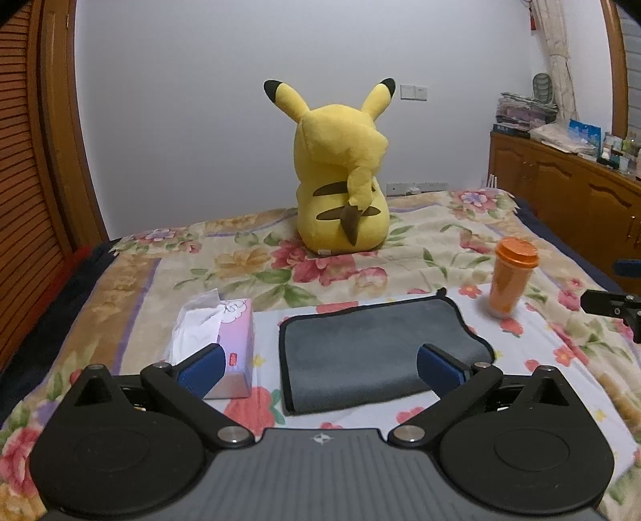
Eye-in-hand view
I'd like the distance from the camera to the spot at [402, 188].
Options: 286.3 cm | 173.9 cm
173.9 cm
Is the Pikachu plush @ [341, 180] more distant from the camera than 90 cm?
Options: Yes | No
No
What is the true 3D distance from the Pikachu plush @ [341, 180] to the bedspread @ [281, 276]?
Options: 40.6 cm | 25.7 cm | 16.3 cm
25.7 cm
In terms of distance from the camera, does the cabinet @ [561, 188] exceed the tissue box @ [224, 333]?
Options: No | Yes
Yes
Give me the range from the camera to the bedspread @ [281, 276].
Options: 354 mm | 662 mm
662 mm
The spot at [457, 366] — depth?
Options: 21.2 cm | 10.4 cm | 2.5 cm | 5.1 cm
10.4 cm
